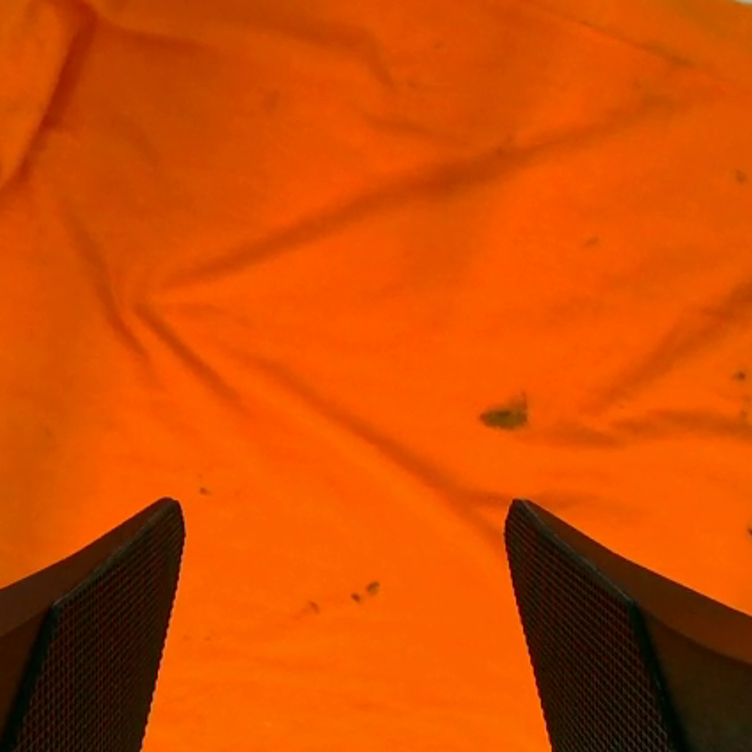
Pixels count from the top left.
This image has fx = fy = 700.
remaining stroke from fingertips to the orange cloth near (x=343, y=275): 14.5 cm.
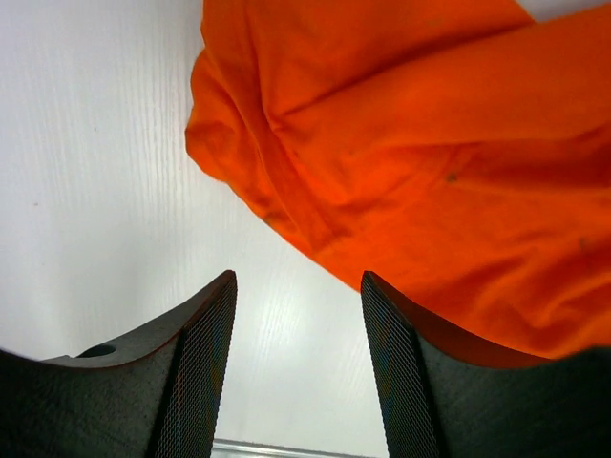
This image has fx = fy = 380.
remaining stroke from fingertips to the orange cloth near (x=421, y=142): 11.8 cm.
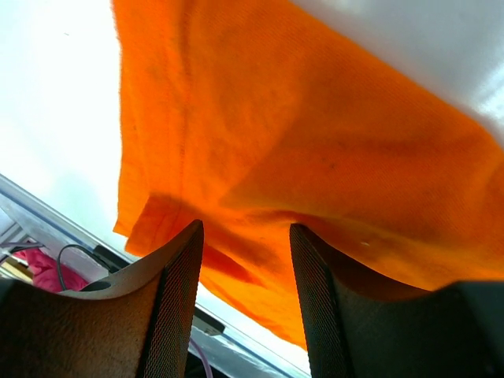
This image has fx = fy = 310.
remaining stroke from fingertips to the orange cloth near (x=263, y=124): 0.7 cm.
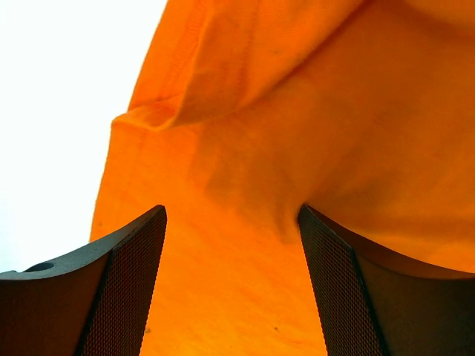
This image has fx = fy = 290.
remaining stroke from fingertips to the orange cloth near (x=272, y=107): 2.8 cm.
